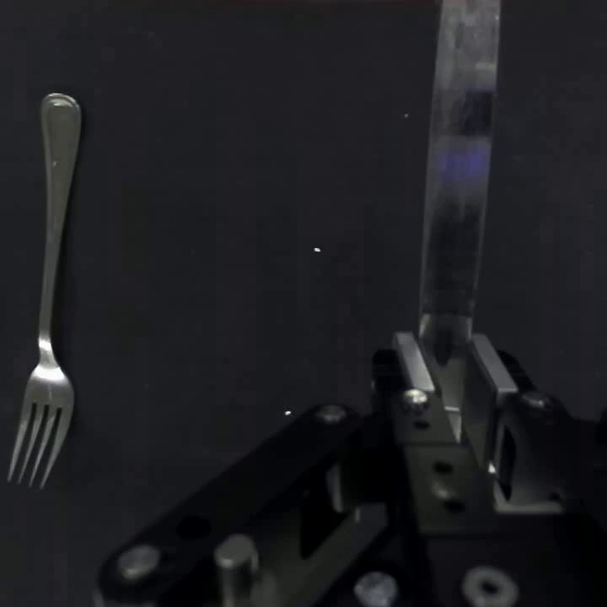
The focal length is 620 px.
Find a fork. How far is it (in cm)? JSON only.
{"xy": [48, 391], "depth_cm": 30.9}
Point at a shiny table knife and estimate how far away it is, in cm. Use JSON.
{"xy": [460, 194], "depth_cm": 15.6}
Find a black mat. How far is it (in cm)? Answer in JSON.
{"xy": [235, 253], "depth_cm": 28.1}
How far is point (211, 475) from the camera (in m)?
0.311
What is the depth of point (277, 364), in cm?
29.2
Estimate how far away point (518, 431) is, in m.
0.125
